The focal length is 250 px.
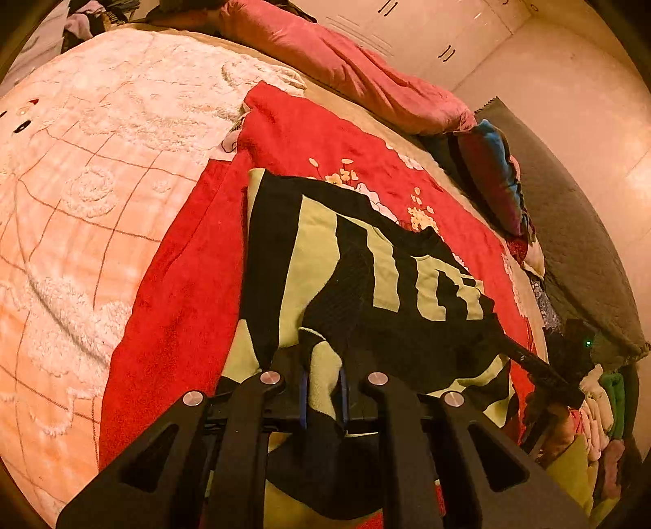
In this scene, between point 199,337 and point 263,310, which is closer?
point 199,337

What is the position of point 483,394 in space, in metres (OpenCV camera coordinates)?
(0.183, 0.145, 0.216)

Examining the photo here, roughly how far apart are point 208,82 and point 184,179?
10.34 inches

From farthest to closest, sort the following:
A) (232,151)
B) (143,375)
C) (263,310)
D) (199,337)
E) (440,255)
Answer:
(440,255), (232,151), (263,310), (199,337), (143,375)

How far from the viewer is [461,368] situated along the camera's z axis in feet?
0.738

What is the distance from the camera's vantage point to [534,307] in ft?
2.432

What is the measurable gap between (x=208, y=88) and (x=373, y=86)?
20.09 inches

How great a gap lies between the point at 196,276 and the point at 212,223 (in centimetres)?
5.2

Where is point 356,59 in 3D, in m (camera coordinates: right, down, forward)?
(0.103, -0.643, 0.565)

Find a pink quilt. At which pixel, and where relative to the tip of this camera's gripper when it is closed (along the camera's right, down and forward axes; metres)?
(346, 69), offset (0.067, -0.608, 0.423)

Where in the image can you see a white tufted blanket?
(90, 195)

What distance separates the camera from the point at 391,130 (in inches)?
26.87

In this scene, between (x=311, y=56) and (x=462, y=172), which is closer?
(x=311, y=56)

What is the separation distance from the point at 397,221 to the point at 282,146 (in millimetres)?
202

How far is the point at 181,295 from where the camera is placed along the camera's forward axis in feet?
0.491

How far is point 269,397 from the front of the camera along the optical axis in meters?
0.073

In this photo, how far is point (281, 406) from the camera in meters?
0.071

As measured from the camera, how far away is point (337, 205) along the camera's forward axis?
0.286 metres

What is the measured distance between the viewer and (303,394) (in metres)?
0.077
